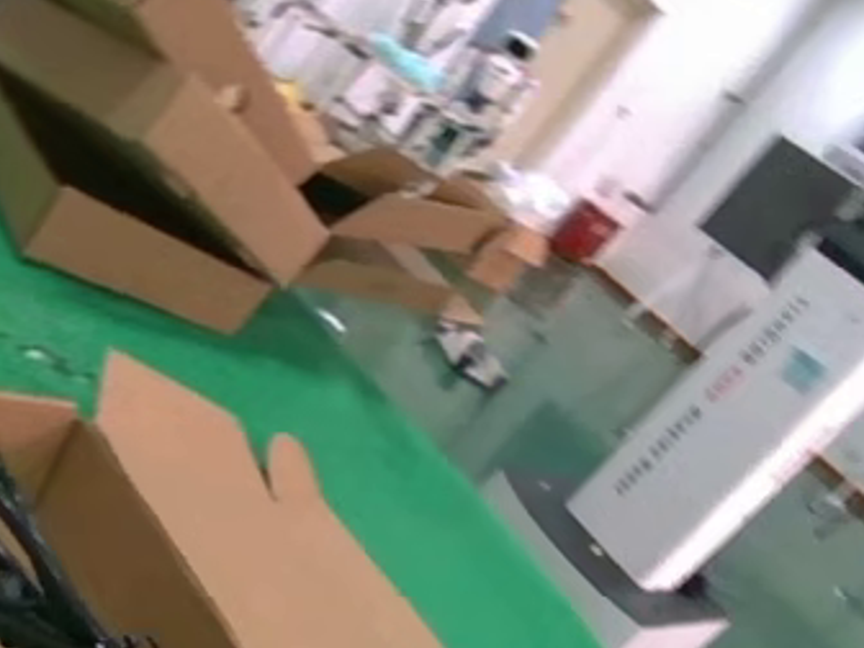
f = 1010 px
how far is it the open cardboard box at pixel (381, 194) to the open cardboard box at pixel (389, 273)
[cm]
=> The distance is about 6.7 centimeters.
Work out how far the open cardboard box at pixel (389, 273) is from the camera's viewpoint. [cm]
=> About 78.0 centimeters from the camera.
